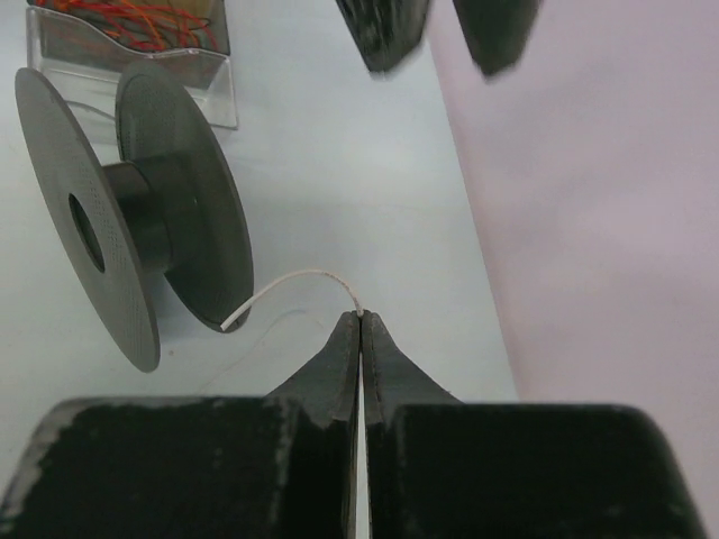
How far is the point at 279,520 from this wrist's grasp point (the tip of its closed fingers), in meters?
0.117

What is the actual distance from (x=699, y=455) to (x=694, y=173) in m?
0.296

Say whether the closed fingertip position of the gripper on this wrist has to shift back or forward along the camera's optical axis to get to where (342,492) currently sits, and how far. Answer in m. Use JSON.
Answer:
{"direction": "back", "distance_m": 0.090}

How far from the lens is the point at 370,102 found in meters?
0.620

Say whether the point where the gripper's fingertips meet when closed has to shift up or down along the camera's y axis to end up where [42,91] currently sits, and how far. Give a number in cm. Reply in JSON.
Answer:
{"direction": "up", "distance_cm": 11.1}

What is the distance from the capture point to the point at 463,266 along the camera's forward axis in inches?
25.06

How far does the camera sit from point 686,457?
0.466 meters

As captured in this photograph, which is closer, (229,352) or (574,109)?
(229,352)

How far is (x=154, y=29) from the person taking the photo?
1.366 ft

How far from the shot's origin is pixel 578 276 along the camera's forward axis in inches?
21.76

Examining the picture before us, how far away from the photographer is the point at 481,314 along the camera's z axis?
24.87 inches

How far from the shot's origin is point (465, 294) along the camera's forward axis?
62.5cm

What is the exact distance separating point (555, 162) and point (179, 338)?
19.47 inches

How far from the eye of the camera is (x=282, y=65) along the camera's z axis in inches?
21.63

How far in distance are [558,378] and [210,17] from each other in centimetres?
59.0

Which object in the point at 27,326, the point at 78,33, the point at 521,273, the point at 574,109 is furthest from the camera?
the point at 521,273

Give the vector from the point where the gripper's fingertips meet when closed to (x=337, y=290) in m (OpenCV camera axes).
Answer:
(-0.027, 0.011, 0.361)

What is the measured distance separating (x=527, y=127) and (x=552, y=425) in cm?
64.0

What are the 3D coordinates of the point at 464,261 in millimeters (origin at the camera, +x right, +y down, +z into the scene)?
(149, -7, 641)

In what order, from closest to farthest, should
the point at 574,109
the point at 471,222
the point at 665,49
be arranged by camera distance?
the point at 665,49 < the point at 574,109 < the point at 471,222

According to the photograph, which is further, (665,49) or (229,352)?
(665,49)

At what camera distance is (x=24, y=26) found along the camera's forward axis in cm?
39.7

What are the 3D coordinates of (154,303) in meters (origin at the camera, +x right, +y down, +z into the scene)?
(-0.187, 0.034, 0.395)

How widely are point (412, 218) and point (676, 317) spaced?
32.7 cm

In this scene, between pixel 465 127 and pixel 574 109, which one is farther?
pixel 465 127

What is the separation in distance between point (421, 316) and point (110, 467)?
55.0cm

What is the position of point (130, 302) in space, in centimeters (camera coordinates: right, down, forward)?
(-13.8, 2.2, 26.1)
